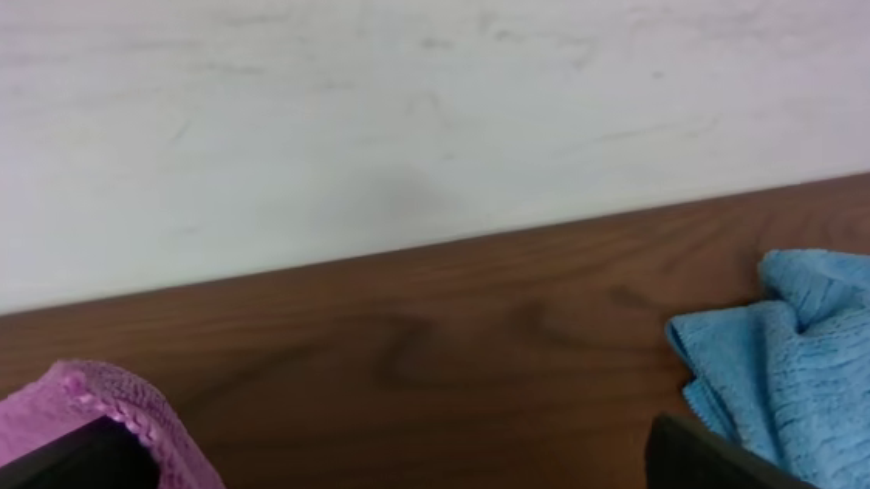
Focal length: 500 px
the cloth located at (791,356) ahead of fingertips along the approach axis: 150mm
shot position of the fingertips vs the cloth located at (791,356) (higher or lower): lower
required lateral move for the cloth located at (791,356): right
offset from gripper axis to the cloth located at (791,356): right 208mm, down 85mm
